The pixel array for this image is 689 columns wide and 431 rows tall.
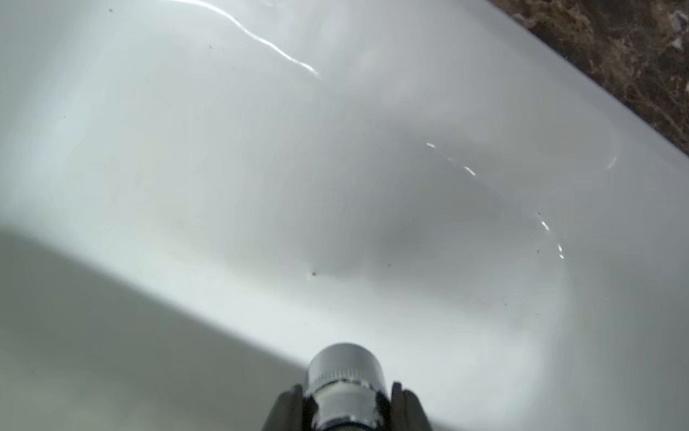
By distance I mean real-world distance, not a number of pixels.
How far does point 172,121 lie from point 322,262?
0.241ft

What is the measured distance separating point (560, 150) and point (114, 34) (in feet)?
0.502

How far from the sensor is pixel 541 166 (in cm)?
13.1

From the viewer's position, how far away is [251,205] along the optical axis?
13.9 centimetres

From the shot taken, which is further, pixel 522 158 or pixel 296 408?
pixel 522 158

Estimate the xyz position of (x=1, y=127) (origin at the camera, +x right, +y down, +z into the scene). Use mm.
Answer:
(-110, -26, 115)

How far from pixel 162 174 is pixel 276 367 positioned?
81mm

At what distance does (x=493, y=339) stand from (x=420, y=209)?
62mm

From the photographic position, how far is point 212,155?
134 mm

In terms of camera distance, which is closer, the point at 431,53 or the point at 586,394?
the point at 431,53

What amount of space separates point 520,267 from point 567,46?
0.094 metres

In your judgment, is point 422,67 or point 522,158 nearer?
point 422,67

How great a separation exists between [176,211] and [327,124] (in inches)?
2.48

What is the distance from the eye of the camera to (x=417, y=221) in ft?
0.492

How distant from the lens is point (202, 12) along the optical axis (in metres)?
0.126

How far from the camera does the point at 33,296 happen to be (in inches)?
5.13

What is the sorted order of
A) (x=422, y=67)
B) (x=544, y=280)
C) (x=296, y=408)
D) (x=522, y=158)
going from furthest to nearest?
(x=544, y=280) → (x=522, y=158) → (x=422, y=67) → (x=296, y=408)

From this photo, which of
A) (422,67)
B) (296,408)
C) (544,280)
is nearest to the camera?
(296,408)

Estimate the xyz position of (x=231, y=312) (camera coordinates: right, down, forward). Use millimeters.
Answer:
(-43, 34, 143)

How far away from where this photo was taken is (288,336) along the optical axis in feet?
0.485

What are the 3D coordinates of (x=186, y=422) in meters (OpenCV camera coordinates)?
(-0.061, 0.073, 0.145)

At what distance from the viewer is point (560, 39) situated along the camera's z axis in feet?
0.529

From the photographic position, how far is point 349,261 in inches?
5.80
